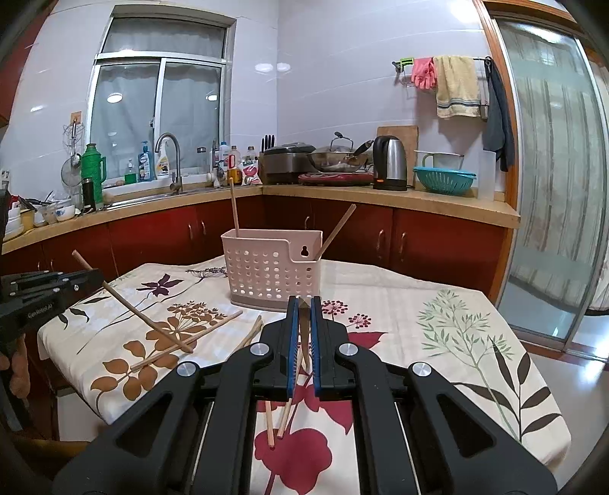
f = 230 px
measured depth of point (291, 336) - 8.6 cm.
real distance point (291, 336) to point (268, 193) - 113.4 cm.
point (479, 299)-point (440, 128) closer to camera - Point (479, 299).
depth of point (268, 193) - 116.4 cm.
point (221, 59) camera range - 138.7 cm.
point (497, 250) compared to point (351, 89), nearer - Point (497, 250).
